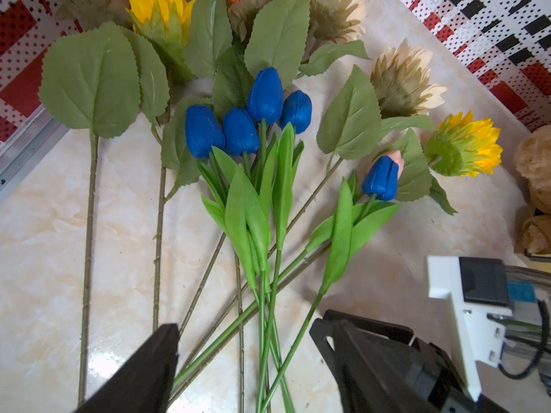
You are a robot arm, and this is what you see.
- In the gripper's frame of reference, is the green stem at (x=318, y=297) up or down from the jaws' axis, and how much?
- 97 mm down
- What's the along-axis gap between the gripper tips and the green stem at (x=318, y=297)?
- approx. 107 mm
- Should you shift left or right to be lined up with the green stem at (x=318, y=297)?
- right
